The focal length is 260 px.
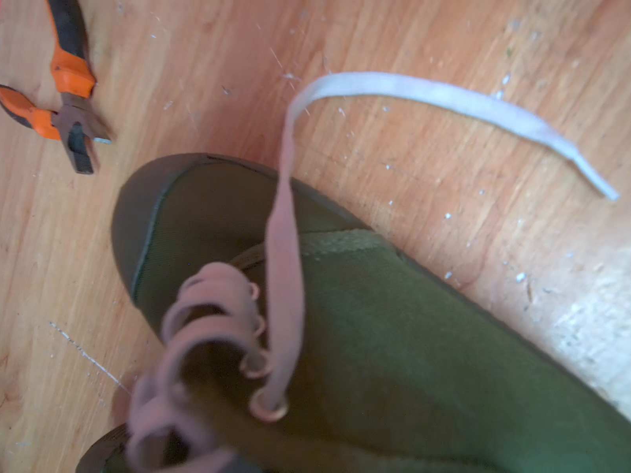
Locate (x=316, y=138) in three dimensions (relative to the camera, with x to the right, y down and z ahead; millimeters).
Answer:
(1, -48, 138)

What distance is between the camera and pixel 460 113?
113 millimetres

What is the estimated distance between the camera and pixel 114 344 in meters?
0.211

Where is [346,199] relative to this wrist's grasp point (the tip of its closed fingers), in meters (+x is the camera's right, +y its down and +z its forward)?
(0.014, -0.066, 0.037)

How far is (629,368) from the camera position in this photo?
0.317ft

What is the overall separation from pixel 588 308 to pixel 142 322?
252 mm

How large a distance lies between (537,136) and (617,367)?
0.086m

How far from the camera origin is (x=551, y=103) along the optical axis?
0.101m

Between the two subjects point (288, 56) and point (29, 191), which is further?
point (29, 191)

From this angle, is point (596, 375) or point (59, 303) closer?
point (596, 375)

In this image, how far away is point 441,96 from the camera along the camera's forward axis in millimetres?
114

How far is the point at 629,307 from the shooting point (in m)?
0.096

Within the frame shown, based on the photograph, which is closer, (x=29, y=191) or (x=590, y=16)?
(x=590, y=16)

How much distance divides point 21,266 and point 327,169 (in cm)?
31.8

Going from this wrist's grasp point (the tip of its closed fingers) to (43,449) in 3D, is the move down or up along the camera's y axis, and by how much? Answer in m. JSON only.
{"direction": "down", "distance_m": 0.140}

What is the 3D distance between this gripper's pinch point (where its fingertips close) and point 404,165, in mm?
92

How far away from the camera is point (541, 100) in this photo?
0.335 ft

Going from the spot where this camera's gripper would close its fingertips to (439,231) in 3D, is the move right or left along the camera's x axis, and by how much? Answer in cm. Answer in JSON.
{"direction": "right", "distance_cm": 5.5}

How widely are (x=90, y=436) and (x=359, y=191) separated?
29.3cm

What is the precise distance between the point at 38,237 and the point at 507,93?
0.363 meters

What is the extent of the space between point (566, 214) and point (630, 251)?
0.074ft

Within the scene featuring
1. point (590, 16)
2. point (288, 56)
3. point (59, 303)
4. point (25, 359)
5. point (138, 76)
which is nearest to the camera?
point (590, 16)

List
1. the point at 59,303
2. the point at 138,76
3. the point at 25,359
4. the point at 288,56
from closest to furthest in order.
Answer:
the point at 288,56
the point at 138,76
the point at 59,303
the point at 25,359

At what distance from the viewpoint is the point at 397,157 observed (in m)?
0.123

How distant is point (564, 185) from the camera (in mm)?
101

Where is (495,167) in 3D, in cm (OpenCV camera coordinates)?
(7.5, -2.7, 10.9)

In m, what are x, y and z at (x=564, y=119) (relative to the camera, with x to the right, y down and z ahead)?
(0.096, -0.042, 0.100)
